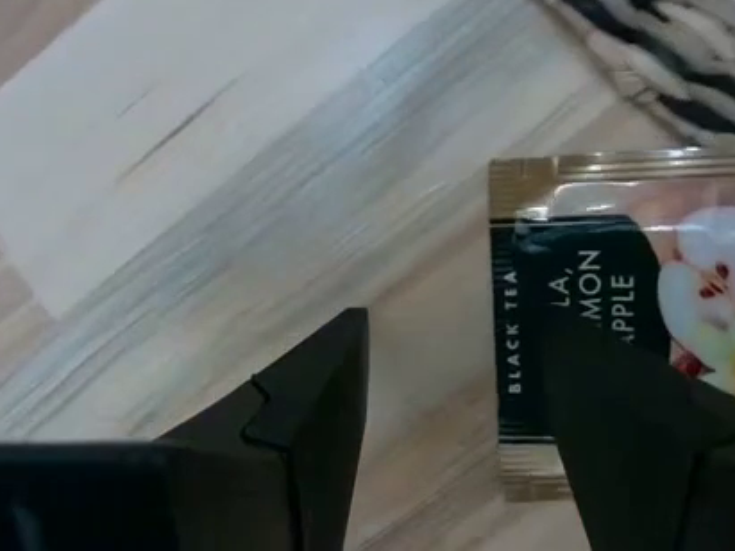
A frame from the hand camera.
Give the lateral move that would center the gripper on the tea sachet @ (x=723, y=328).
1.8in right.
